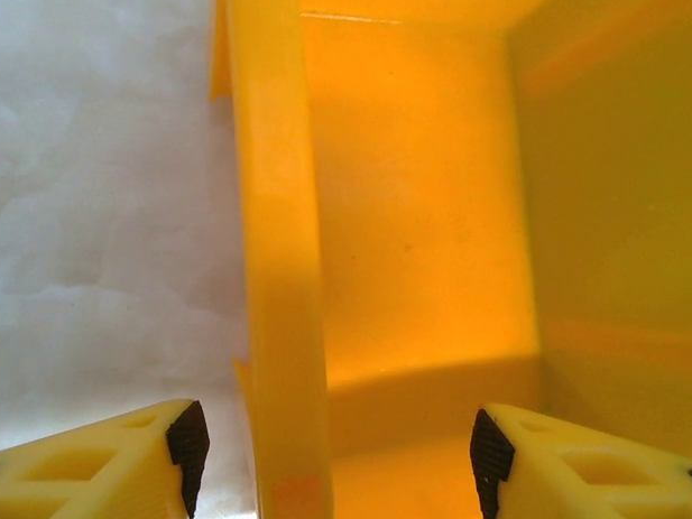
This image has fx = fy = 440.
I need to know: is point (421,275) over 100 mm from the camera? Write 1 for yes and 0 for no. 1
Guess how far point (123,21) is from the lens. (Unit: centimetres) It's about 12.7 cm away.
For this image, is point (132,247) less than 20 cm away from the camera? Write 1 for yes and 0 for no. 1
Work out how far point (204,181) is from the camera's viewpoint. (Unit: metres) 0.132 m or so.
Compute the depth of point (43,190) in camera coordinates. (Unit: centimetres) Its depth is about 11.9 cm.
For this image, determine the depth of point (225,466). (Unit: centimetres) Roughly 13.0 cm.
